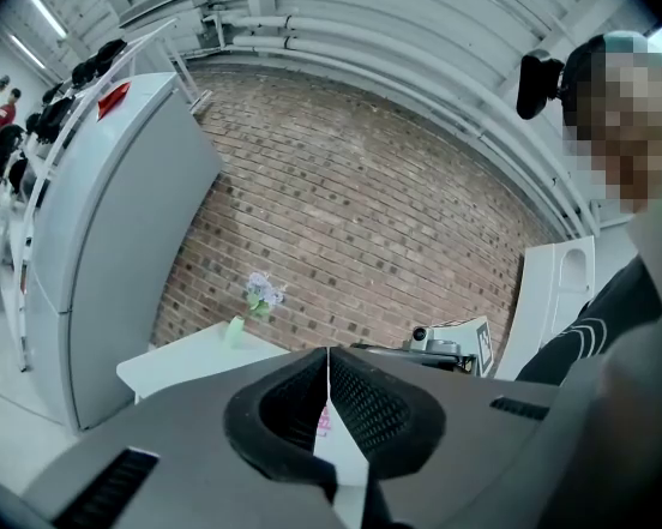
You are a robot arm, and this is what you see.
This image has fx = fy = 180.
1. Camera-to-point at column 356, row 152 range?
Options: 101.0 cm | 70.2 cm
101.0 cm
2. Camera-to-point at column 420, row 169 range?
Options: 54.3 cm | 203.2 cm | 105.1 cm | 28.1 cm
105.1 cm
3. Camera-to-point at column 455, row 142 range?
Options: 207.4 cm | 112.3 cm
112.3 cm
